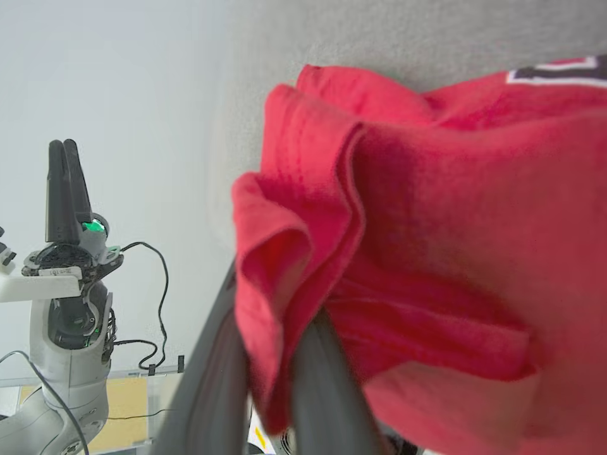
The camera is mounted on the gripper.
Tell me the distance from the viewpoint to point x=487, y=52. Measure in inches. ~5.8 in
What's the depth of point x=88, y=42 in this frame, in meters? ~0.538 m
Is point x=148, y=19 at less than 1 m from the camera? Yes
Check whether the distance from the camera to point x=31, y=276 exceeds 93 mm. Yes
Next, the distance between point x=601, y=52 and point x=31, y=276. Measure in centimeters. ~35.6 cm
